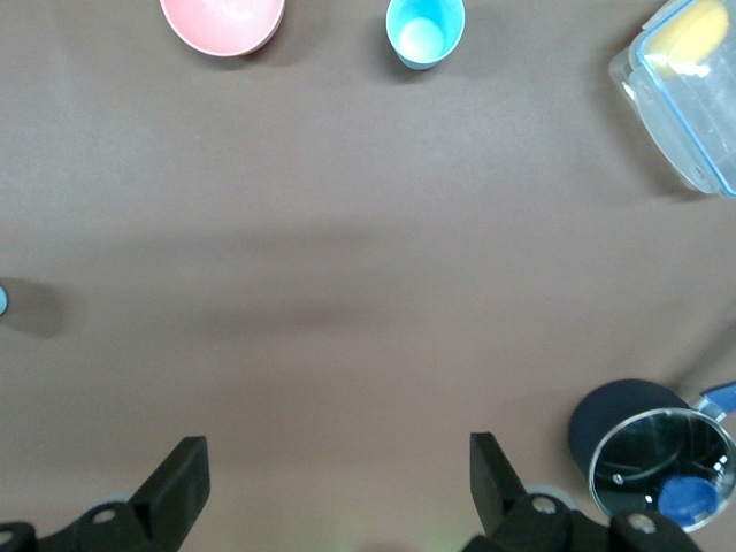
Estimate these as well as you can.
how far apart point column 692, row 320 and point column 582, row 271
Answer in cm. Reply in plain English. A string stretched from point column 692, row 320 to point column 582, row 271 would measure 15.7 cm.
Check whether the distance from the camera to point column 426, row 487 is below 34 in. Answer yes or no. Yes.
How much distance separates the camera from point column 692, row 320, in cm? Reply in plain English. Point column 692, row 320 has a depth from the camera of 56.0 cm.
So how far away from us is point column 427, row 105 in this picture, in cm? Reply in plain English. Point column 427, row 105 is at a depth of 52.0 cm.
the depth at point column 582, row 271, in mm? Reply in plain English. Point column 582, row 271 sits 555 mm from the camera.
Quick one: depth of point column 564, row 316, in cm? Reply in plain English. From the lens, point column 564, row 316 is about 57.0 cm away.
